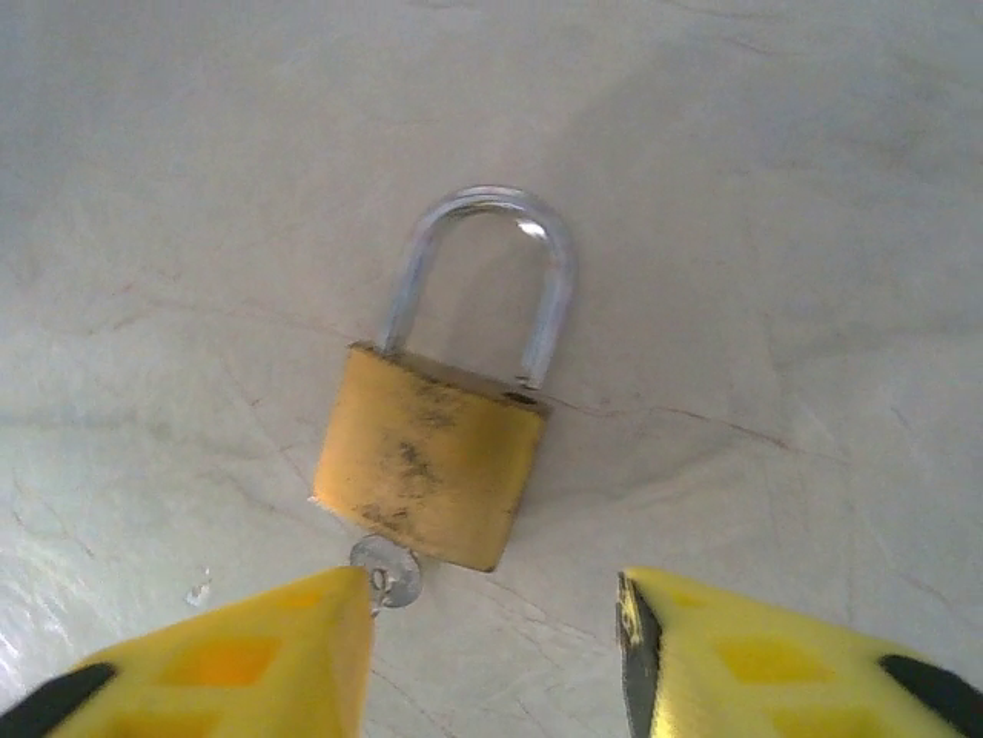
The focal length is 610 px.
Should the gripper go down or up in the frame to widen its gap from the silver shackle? Down
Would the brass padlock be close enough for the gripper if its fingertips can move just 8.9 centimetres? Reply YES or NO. YES
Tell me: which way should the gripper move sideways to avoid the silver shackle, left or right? Left
